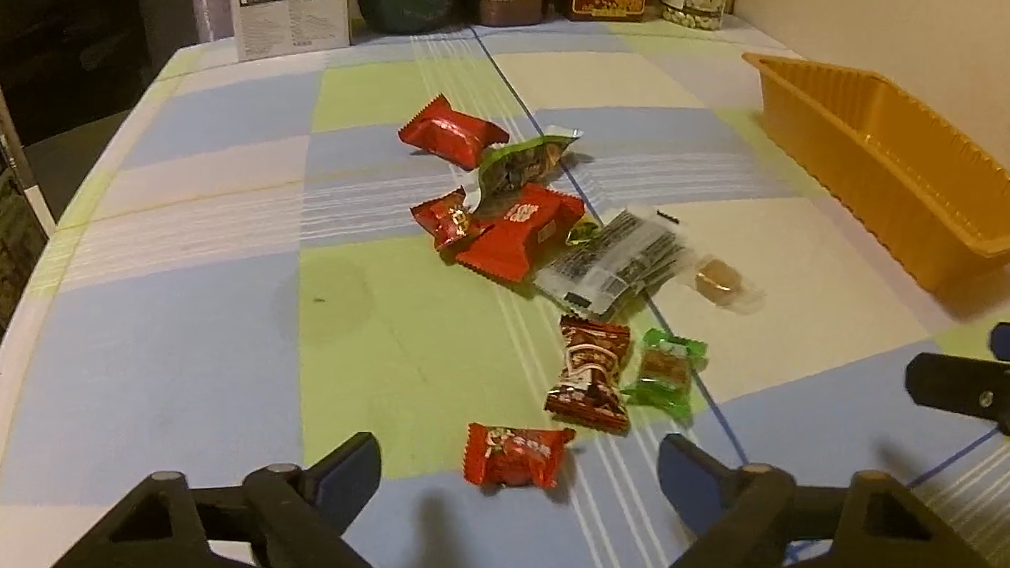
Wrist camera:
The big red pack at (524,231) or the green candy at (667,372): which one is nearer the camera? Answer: the green candy
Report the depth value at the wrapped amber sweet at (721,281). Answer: 26.9cm
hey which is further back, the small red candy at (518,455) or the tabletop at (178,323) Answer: the tabletop
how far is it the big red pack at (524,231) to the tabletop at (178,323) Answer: 18.8cm
